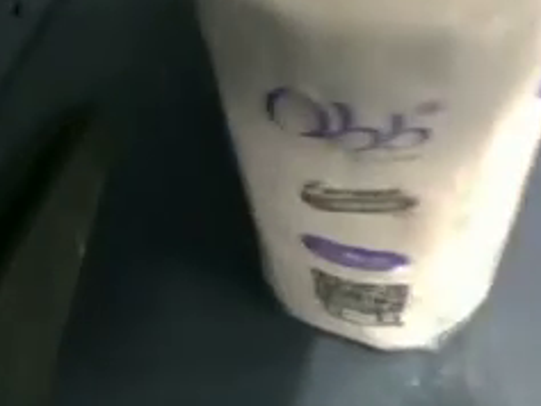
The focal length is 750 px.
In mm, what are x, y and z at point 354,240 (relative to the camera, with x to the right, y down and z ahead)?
(19, 8, 163)

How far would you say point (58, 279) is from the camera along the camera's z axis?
0.110 m

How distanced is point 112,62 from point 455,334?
17.4 centimetres

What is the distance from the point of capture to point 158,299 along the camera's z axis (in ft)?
0.832

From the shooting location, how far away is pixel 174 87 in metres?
0.298

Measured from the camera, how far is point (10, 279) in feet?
0.314

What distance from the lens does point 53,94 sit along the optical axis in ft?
1.008

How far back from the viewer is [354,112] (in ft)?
0.387

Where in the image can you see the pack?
[393,35]

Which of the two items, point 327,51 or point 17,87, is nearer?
point 327,51

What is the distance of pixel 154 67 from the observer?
1.000ft

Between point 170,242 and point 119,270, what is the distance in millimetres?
19

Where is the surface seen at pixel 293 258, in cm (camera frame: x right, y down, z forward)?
(0.6, 1.4, 18.8)

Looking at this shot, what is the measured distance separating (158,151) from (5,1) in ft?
0.313

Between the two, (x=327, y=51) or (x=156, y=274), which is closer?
(x=327, y=51)

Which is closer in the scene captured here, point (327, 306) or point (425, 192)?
point (425, 192)

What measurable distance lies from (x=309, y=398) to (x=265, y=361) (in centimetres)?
1.8

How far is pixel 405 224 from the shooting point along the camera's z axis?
15.4 centimetres
